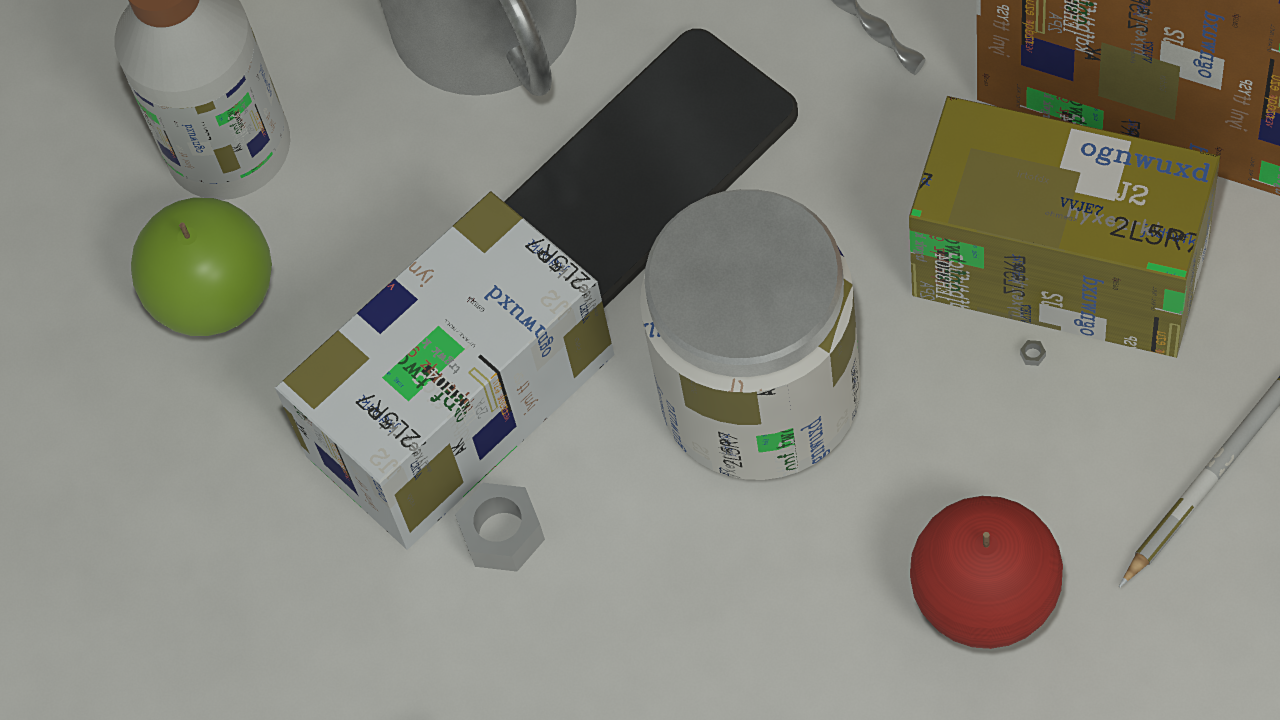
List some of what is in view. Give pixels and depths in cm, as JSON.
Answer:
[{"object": "jar", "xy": [752, 334], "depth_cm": 127.9}]

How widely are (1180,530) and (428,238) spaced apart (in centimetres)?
35.9

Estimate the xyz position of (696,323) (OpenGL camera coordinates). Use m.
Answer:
(0.023, 0.015, -1.283)

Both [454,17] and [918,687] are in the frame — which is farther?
[454,17]

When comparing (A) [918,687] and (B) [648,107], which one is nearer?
(A) [918,687]

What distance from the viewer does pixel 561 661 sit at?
1.345 meters

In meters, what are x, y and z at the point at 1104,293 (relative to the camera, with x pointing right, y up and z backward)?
(0.195, 0.028, -1.347)

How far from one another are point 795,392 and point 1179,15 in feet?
0.728

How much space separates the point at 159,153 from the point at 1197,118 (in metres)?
0.471

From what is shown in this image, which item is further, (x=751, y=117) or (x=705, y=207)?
(x=751, y=117)

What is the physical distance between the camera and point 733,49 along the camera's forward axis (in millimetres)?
1470

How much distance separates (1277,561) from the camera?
4.378ft

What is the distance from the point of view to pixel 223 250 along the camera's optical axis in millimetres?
1388

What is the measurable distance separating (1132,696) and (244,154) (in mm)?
458

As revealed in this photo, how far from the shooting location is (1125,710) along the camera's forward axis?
131.2cm

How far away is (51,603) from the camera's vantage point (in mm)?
1380

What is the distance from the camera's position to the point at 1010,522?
1.294 m

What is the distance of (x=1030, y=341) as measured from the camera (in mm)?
1384
